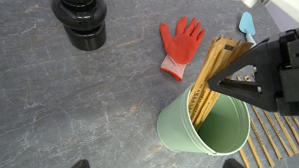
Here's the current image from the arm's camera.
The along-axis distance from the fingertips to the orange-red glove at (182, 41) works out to 0.38 m.
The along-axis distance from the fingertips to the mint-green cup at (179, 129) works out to 0.10 m.
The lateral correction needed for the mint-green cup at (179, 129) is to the right.
